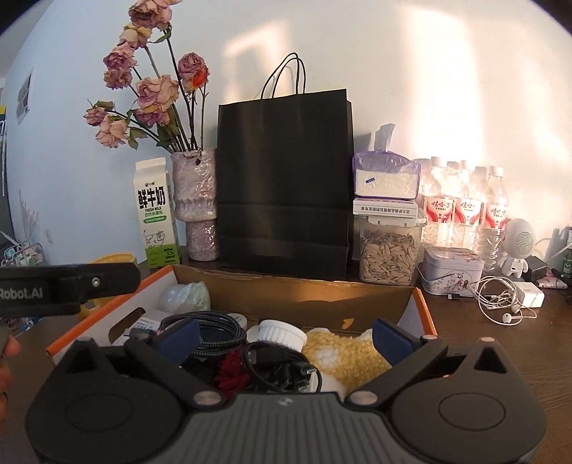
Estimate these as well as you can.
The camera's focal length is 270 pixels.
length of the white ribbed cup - 3.8 centimetres
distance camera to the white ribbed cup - 19.4 centimetres
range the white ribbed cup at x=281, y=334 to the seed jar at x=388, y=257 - 28.5 centimetres
